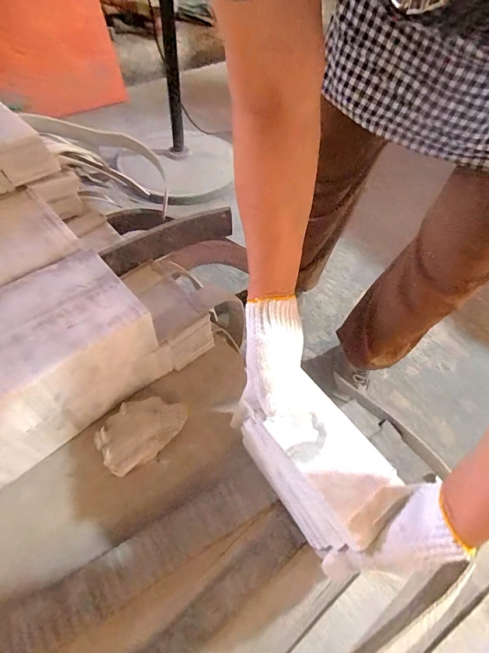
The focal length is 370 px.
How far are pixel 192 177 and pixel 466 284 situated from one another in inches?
38.22

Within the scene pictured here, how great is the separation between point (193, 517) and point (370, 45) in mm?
599

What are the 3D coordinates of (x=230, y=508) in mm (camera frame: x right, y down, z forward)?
(-17, 229, 465)

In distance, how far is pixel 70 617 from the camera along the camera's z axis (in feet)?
1.28

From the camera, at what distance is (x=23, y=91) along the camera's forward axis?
1185 mm

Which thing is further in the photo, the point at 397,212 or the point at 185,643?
the point at 397,212

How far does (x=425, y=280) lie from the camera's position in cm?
51.4

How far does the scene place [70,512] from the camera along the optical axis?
1.518 feet

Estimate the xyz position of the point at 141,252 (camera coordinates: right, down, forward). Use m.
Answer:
(-0.165, -0.118, 0.589)

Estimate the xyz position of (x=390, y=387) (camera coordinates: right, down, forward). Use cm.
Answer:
(31.7, 13.3, 80.2)

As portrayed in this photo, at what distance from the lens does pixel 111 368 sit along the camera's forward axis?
471mm

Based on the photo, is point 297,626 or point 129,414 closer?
point 297,626

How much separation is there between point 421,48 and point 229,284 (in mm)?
620

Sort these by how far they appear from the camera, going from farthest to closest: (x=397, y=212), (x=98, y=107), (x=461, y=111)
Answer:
(x=98, y=107) > (x=397, y=212) > (x=461, y=111)

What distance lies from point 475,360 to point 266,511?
2.218ft

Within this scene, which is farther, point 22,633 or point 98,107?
point 98,107

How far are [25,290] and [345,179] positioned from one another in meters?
0.48

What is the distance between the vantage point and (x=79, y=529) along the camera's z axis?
451 mm

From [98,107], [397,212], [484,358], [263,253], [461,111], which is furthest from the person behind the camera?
[98,107]

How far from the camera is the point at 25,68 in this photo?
117.8cm

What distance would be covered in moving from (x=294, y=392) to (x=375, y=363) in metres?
0.36

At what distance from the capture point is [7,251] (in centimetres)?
49.1

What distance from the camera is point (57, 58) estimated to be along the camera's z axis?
127.4cm
